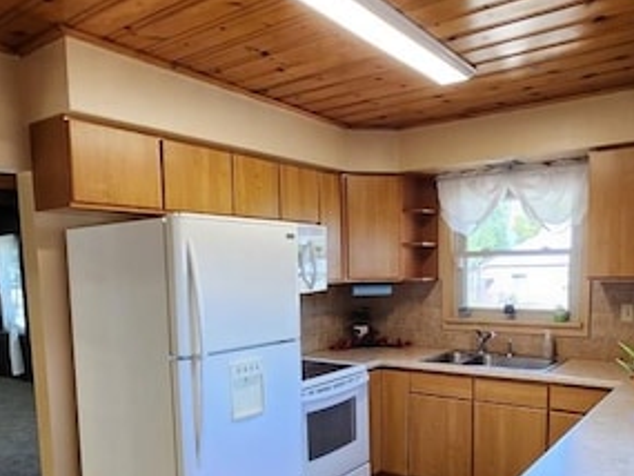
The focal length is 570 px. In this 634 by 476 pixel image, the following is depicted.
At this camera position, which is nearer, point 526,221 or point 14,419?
point 526,221

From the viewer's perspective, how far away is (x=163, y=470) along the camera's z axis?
2.28 m

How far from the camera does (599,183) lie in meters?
3.15

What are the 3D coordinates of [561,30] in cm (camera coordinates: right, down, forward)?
(101, -83, 239)

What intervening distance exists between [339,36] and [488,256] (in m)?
2.07

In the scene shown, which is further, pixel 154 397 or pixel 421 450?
pixel 421 450

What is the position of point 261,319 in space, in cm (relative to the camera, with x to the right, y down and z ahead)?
(-24, 39, 258)

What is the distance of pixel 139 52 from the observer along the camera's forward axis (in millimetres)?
2694

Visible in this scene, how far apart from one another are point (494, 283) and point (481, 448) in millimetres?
1206

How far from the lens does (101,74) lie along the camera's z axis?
2.57m

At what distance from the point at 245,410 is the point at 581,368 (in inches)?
81.4

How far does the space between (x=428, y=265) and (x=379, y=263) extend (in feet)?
1.45

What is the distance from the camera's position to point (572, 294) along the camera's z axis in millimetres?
3566

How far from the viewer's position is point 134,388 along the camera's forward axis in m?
2.39

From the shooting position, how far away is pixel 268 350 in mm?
2601

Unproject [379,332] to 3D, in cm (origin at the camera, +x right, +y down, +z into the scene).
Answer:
(51, 78, 437)

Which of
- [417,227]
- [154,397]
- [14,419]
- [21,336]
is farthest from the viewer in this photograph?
[21,336]

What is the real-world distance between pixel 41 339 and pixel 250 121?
1549 millimetres

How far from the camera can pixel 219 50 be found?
2660 mm

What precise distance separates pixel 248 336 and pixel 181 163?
95cm

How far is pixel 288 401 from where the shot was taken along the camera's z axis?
8.81 ft

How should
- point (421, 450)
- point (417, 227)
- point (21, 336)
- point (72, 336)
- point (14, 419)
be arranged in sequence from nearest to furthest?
point (72, 336) → point (421, 450) → point (417, 227) → point (14, 419) → point (21, 336)
